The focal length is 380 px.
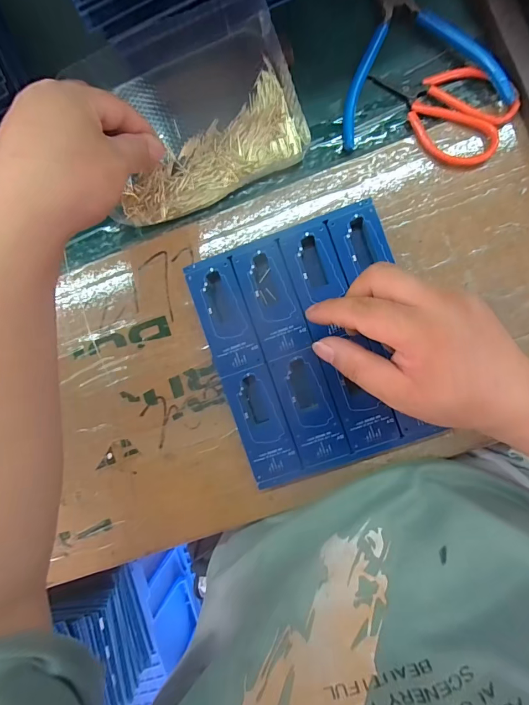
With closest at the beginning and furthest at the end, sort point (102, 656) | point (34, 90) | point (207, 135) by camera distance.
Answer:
1. point (34, 90)
2. point (207, 135)
3. point (102, 656)

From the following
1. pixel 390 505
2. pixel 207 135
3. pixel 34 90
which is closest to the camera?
pixel 34 90

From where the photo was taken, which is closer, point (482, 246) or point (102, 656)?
point (482, 246)

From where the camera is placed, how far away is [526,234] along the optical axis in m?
0.30

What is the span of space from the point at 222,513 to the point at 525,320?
0.30 metres

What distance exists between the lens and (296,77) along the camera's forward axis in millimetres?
321

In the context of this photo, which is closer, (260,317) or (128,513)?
(260,317)

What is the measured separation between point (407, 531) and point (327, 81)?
367mm

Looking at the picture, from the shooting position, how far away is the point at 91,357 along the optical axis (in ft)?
1.13

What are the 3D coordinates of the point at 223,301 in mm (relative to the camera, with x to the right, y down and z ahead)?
(-33, -42, 312)

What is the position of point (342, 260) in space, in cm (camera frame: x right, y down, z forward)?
(6.3, -7.4, 30.1)

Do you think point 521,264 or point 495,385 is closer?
point 495,385

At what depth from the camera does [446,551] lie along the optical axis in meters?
0.26

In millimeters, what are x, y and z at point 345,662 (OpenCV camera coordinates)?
(47, 179, 226)

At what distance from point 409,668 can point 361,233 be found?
0.28 m

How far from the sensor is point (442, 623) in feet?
0.77

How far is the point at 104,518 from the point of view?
1.141 ft

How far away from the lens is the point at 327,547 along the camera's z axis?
268 mm

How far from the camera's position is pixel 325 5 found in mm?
319

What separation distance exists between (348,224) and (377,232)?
0.077 feet

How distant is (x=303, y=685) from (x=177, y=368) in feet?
0.76

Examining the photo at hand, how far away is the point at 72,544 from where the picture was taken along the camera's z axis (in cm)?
35.1
